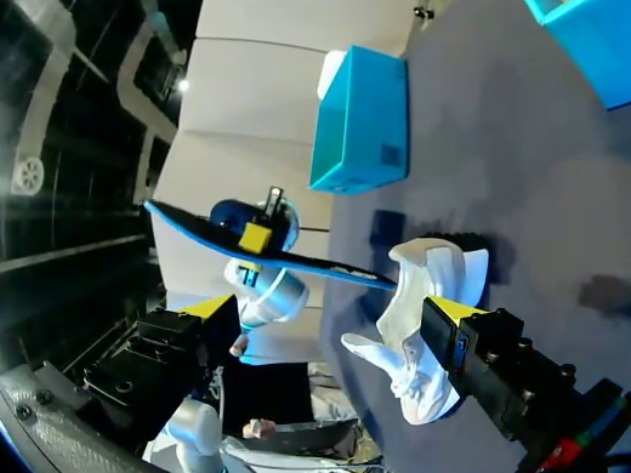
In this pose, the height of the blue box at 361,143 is 14.3 cm.
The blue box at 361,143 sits 48.6 cm from the camera.
